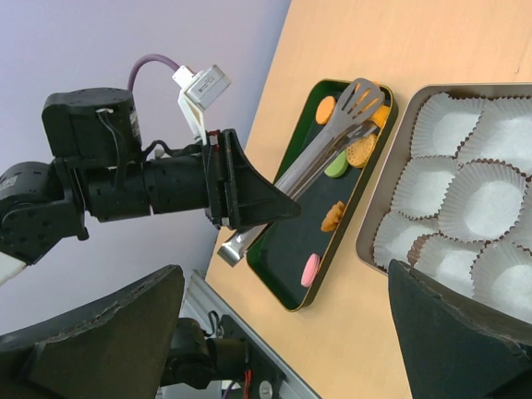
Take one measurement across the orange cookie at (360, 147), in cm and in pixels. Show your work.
Actual size ≈ 4.0 cm
Endpoints: (351, 165), (366, 137)
Apparent size = √((366 - 351)² + (165 - 137)²) = 32 px
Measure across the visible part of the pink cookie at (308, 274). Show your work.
Actual size ≈ 4.3 cm
Endpoints: (303, 285), (317, 255)
Apparent size = √((317 - 303)² + (285 - 255)²) = 33 px
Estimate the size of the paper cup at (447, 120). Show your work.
Actual size ≈ 5.3 cm
Endpoints: (443, 154), (451, 98)
Apparent size = √((451 - 443)² + (154 - 98)²) = 57 px
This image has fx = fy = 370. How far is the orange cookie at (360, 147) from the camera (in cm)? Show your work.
Depth = focal length × actual size / apparent size = 370 × 4.0 / 32 = 46.2 cm
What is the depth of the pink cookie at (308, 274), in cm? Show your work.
Depth = focal length × actual size / apparent size = 370 × 4.3 / 33 = 48.2 cm
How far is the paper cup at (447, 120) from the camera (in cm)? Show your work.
Depth = focal length × actual size / apparent size = 370 × 5.3 / 57 = 34.4 cm
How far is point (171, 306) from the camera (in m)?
0.133
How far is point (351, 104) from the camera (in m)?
0.420
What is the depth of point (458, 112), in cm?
34.8
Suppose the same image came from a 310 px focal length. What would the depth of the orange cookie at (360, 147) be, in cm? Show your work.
Depth = focal length × actual size / apparent size = 310 × 4.0 / 32 = 38.8 cm
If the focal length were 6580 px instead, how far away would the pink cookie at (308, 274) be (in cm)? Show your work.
Depth = focal length × actual size / apparent size = 6580 × 4.3 / 33 = 857.4 cm
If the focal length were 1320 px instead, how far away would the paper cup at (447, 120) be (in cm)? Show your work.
Depth = focal length × actual size / apparent size = 1320 × 5.3 / 57 = 122.7 cm
